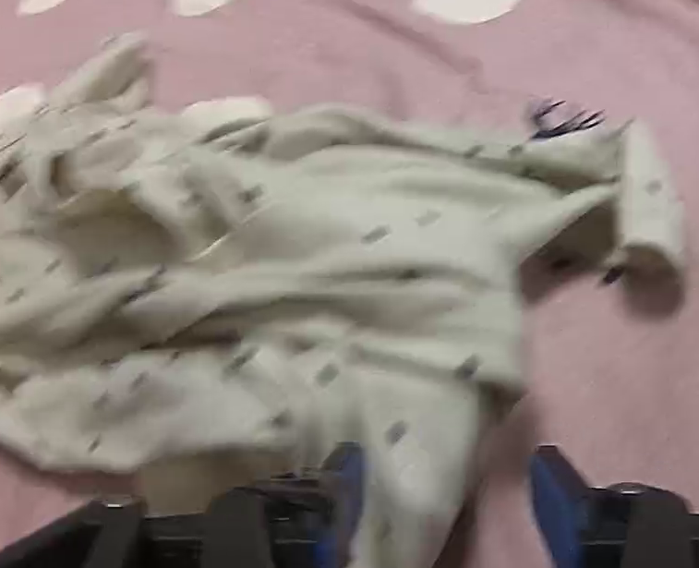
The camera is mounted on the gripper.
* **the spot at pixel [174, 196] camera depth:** 23.2 cm
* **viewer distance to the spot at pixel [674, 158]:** 27.7 cm
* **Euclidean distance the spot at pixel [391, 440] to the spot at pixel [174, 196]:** 11.6 cm
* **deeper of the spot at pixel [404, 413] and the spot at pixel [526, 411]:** The spot at pixel [526, 411]
